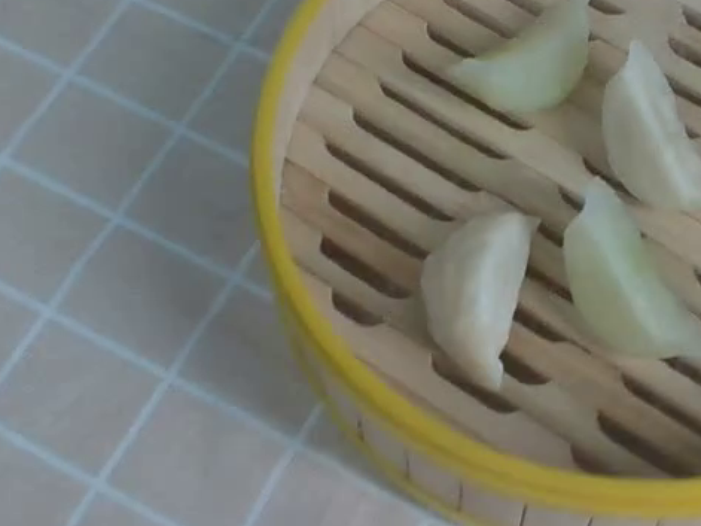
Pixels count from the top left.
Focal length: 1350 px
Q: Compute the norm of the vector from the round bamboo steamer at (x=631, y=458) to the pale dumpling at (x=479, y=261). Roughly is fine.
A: Around 7 cm, point to point.
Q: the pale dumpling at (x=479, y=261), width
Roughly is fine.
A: The pale dumpling at (x=479, y=261): about 3 cm.
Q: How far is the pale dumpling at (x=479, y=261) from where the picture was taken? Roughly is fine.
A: 40 cm or so.
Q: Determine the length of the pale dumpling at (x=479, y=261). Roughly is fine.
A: around 5 cm
